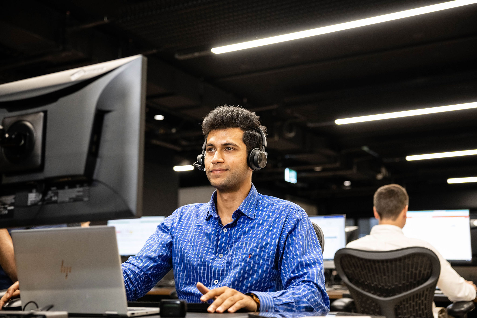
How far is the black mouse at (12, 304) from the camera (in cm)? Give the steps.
Edge pixels: (2, 306), (21, 306)
Actual span: about 4.9 cm
Apparent span = 21 - 2 = 19 px
Focal length: about 440 px
Distance = focal length * actual span / apparent span = 440 * 4.9 / 19 = 113.5 cm
